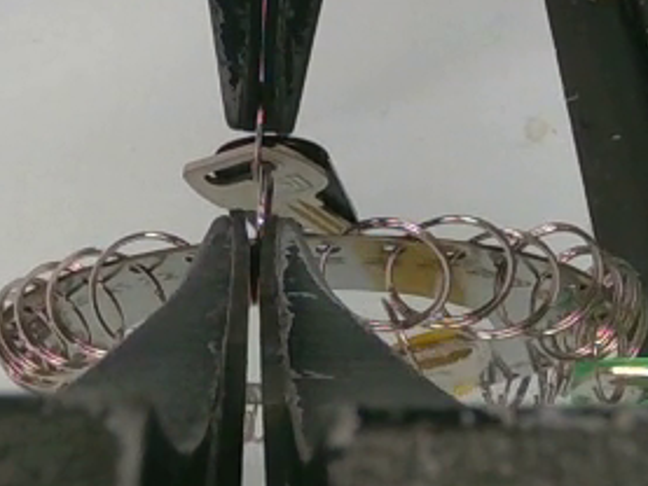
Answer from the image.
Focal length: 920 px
Is the distance from the camera to the flat silver key located at (x=230, y=178) smaller than the distance from the camera to the spot at pixel (x=5, y=311)?
Answer: yes
Say which is more distant from the camera: the spot at pixel (x=543, y=419) or the spot at pixel (x=550, y=125).
Answer: the spot at pixel (x=550, y=125)
the spot at pixel (x=450, y=300) further from lens than the spot at pixel (x=136, y=162)
Answer: no
Distance of the flat silver key located at (x=230, y=178) relative to the spot at pixel (x=389, y=290)? A rough figure will do. Write numbers in words.
Answer: four centimetres
The spot at pixel (x=389, y=290) is how far from the camera? A rough figure will do. Write numbers in words.
Answer: eighteen centimetres
The spot at pixel (x=550, y=125) is how far from the spot at pixel (x=543, y=419)? A rough figure will do. Write numbers in words.
Answer: forty-one centimetres
Need depth of the spot at pixel (x=588, y=125) from the camera. A rough figure will do. Write numbers in words.
Answer: forty-three centimetres
